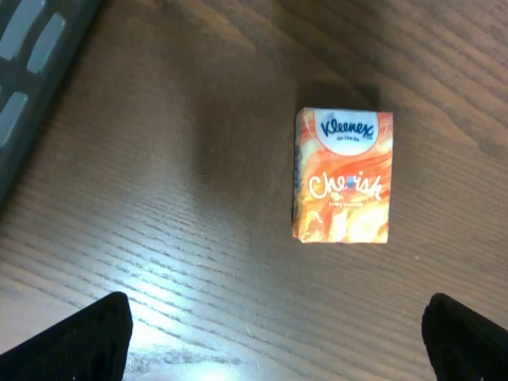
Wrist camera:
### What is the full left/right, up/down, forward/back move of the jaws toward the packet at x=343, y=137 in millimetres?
Right: 38 millimeters, up: 16 millimeters and forward: 110 millimeters.

